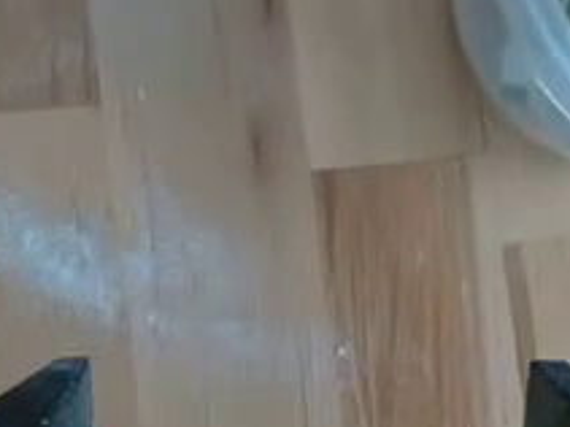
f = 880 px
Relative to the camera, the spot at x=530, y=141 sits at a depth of 0.21 m.
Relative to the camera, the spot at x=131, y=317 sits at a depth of 0.18 m.
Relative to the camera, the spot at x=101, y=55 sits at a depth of 0.19 m.
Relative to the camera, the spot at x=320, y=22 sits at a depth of 0.20 m.
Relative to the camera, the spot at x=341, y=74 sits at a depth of 0.20 m.
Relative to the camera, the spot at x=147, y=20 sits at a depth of 0.19 m.
